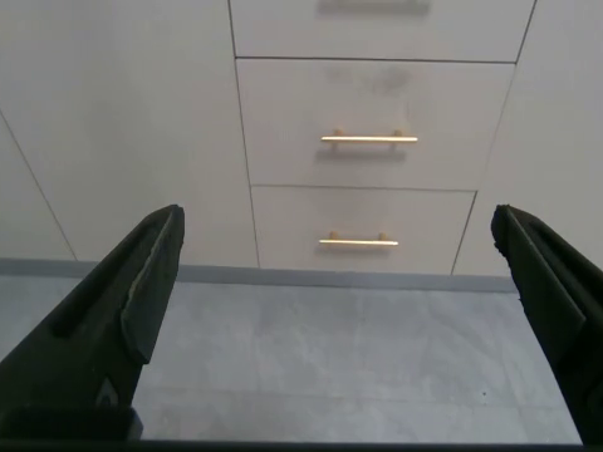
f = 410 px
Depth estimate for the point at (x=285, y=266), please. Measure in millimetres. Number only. 830
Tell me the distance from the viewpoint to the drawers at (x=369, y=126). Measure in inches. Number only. 24.1
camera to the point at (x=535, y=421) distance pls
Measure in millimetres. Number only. 709
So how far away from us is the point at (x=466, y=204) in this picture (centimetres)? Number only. 70.3
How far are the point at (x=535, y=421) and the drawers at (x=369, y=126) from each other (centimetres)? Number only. 59.2
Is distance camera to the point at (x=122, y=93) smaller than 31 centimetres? no
